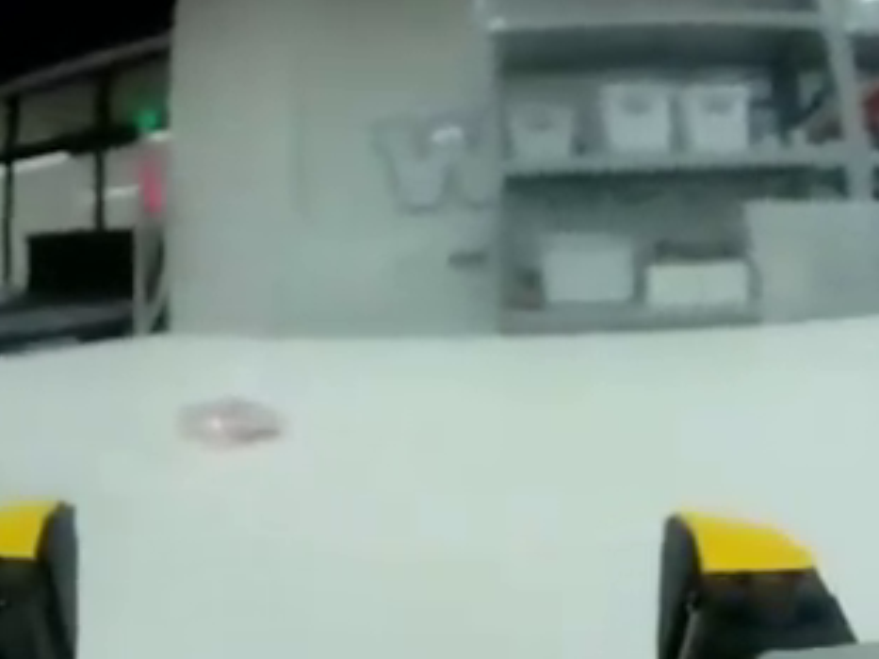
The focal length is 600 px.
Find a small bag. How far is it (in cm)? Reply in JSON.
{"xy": [236, 420], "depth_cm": 45.9}
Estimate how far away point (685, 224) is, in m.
2.98
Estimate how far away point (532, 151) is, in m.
2.79
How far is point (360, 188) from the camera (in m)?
3.55
